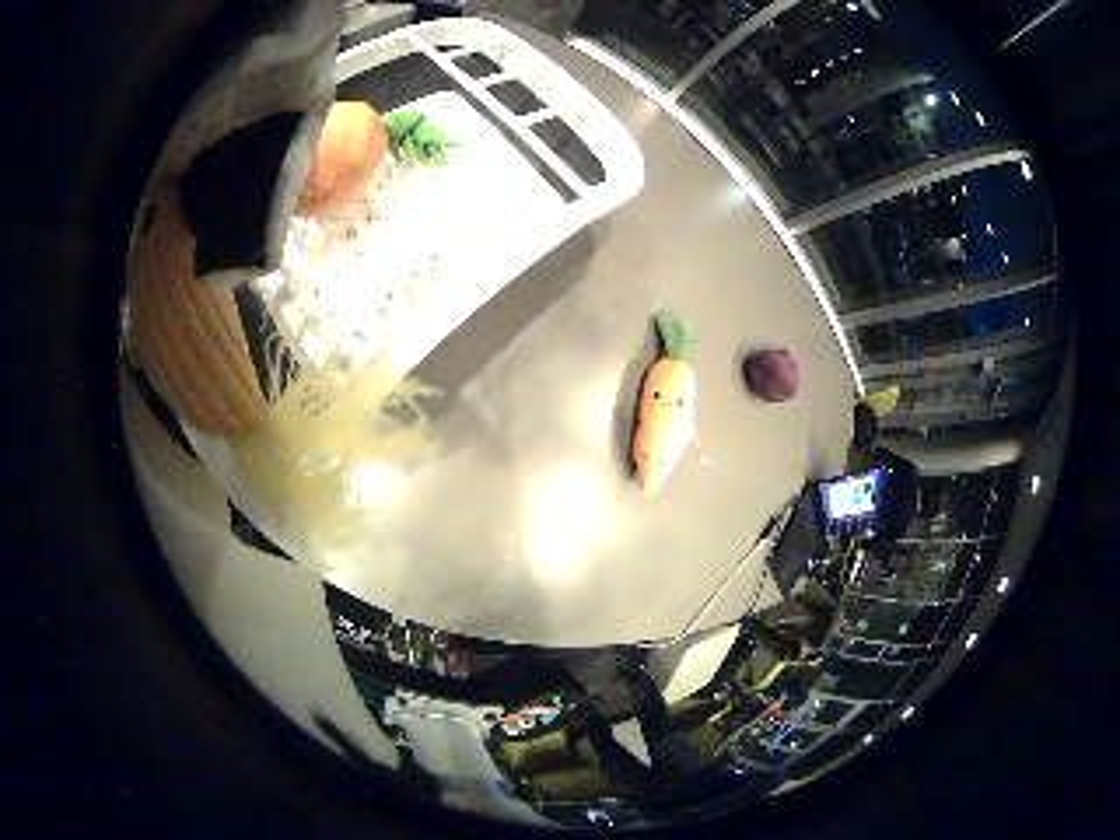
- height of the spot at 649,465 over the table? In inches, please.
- It's 1.6 in up.
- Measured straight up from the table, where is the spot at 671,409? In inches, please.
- Its height is 2.1 in.
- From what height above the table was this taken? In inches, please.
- The camera is at 10.6 in.
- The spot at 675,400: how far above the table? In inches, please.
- It's 2.2 in up.
